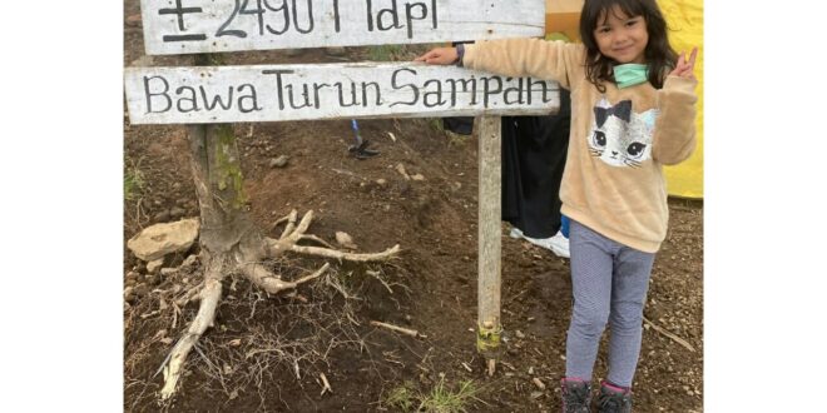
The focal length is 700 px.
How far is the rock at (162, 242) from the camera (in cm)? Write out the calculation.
Edges: (126, 247), (198, 223)
Actual size: about 37.4 cm
Size in pixels = sqrt((198 - 126)^2 + (247 - 223)^2) = 76 px
Depth = focal length * actual size / size in pixels = 700 * 37.4 / 76 = 344.5 cm
